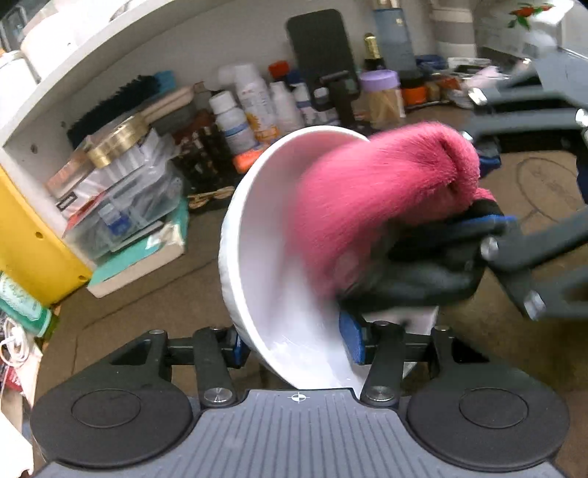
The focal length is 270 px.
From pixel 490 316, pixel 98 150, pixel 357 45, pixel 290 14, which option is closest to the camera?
pixel 490 316

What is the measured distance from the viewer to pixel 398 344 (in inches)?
3.42

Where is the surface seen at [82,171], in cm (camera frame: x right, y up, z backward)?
(-25.1, 8.9, -23.2)

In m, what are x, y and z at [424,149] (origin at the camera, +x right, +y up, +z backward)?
(0.043, 0.034, -0.083)

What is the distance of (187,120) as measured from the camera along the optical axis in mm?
314

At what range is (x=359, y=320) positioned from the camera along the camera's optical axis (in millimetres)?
115

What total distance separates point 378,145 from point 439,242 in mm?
46

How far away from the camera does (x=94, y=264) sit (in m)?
0.290

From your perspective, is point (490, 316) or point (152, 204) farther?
point (152, 204)

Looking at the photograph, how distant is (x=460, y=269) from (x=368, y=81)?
26.7 centimetres

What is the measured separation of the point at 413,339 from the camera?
93 millimetres

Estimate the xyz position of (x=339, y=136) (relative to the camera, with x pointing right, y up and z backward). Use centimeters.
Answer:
(2.1, 5.8, -13.4)

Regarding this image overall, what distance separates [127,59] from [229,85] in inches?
7.09

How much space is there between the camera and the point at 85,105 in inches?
11.36

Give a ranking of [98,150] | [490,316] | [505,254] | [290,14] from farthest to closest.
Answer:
[290,14], [98,150], [490,316], [505,254]

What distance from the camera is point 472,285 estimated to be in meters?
0.100

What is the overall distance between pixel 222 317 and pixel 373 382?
0.530ft

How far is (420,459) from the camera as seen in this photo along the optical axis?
0.035 metres

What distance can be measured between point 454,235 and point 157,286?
26.0 centimetres

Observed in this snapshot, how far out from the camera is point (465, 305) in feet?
0.496

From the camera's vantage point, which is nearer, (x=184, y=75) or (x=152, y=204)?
(x=152, y=204)

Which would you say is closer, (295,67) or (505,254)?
(505,254)

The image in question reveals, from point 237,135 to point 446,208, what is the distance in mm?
317
